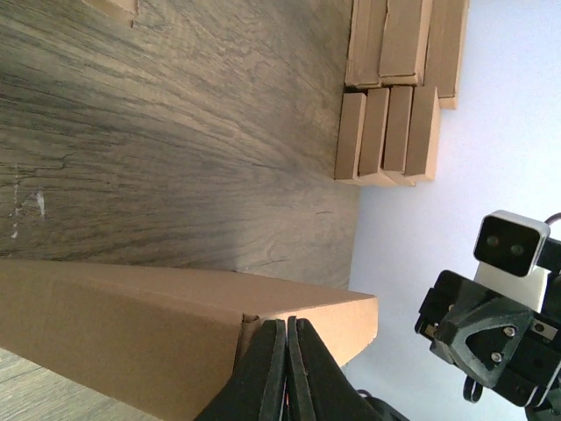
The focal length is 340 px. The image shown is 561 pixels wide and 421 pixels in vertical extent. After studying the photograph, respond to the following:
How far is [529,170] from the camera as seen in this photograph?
2.058 feet

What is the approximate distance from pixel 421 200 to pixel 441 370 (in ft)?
1.16

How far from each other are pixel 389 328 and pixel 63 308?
2.412 ft

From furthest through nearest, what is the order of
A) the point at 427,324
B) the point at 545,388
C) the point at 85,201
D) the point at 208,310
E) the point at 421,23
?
the point at 421,23
the point at 427,324
the point at 545,388
the point at 85,201
the point at 208,310

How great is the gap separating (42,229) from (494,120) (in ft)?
2.41

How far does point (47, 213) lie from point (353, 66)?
1.584ft

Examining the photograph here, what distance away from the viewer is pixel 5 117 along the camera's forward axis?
14.5cm

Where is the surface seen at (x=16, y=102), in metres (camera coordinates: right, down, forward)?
(-0.116, -0.048, 0.147)

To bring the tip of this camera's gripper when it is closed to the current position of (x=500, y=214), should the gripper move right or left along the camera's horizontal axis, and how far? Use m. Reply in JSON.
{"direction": "right", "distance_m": 0.172}

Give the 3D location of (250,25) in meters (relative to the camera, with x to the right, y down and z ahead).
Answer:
(-0.029, -0.162, 0.295)

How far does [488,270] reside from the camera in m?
0.28

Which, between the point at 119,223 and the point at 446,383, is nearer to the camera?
the point at 119,223

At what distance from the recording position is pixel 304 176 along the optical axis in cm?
43.8

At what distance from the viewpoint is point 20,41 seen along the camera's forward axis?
0.15 m

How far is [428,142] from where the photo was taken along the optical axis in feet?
1.68

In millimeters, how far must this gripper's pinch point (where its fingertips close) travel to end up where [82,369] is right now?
63

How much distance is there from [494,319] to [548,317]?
65mm

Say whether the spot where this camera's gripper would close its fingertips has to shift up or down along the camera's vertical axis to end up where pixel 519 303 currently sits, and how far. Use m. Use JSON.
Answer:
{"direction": "down", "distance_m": 0.032}

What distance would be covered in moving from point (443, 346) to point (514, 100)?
603 millimetres

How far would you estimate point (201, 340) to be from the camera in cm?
8.7

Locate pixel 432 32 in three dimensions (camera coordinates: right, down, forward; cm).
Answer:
(24.9, -30.2, 56.9)

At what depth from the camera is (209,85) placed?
25.8 centimetres

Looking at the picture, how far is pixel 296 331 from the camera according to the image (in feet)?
0.27

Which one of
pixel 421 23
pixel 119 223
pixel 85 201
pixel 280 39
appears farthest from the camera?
pixel 421 23

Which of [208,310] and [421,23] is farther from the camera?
[421,23]

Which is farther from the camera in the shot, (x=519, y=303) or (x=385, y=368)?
(x=385, y=368)

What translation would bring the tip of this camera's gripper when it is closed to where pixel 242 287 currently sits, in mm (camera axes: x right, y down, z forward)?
(-22, 3, 80)
